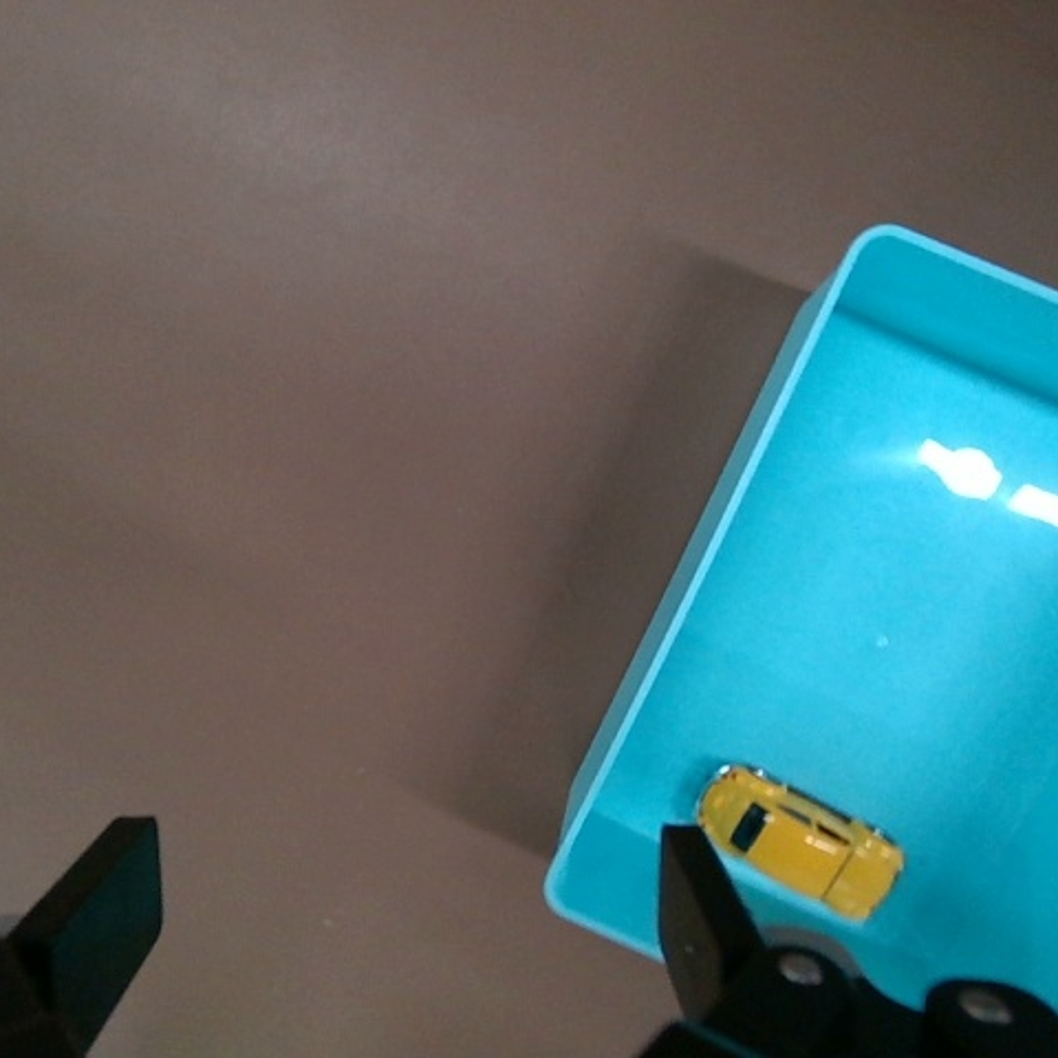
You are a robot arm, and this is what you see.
The true width of the car near (803, 838) is 4cm.
Measured along its longest side, the car near (803, 838) is about 10cm.
In camera coordinates, the car near (803, 838) has a depth of 43cm.
